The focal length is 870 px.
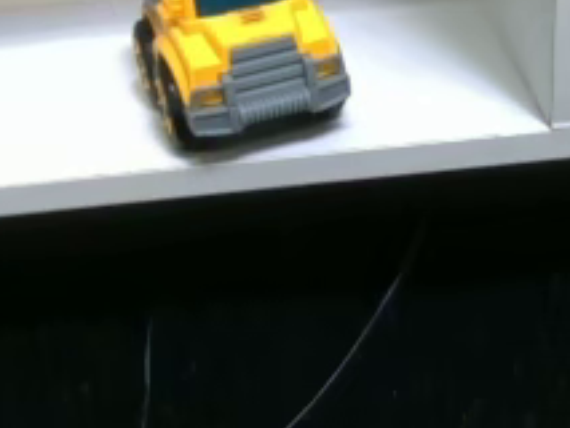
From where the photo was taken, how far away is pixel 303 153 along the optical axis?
0.298 m

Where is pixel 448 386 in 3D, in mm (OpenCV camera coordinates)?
(62, 65, 321)

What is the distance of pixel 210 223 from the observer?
44.4 centimetres

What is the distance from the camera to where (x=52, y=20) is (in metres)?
0.448

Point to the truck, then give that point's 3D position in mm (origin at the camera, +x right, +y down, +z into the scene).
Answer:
(226,20), at (-18, -63, 287)

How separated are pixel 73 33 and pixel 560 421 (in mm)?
283

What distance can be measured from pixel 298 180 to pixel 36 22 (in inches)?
8.26

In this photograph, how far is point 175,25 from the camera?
0.292m

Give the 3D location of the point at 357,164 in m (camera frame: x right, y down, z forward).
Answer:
(0.026, -0.017, 0.299)

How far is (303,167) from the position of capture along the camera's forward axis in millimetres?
299

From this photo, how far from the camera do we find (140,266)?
0.421 meters

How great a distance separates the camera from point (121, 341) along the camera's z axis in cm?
37.2

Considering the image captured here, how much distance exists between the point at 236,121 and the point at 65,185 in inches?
2.59

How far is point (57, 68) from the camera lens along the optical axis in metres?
0.390
